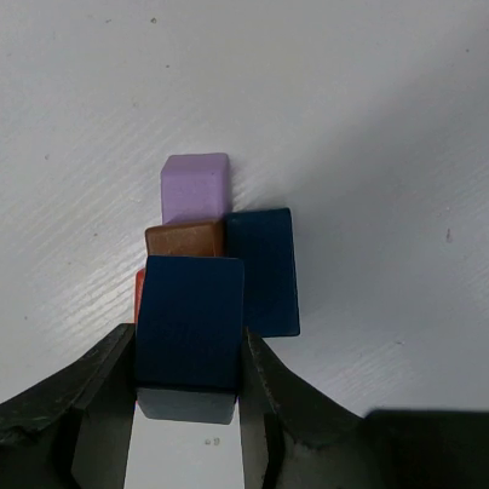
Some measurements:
Starting at the camera, which would the arm touch after the shorter straight move, the dark blue block near x=190, y=316 or the pale purple block near x=194, y=178? Answer: the dark blue block
Treating the image as a 2D array with row 0 at the bottom, is the brown-orange block near x=188, y=239 in a higher-numbered row than the dark blue block near x=190, y=316? Answer: yes
With +z pointing forward from the camera, does the dark blue block near x=190, y=316 have the lesser z coordinate compared with the pale purple block near x=194, y=178? Answer: yes
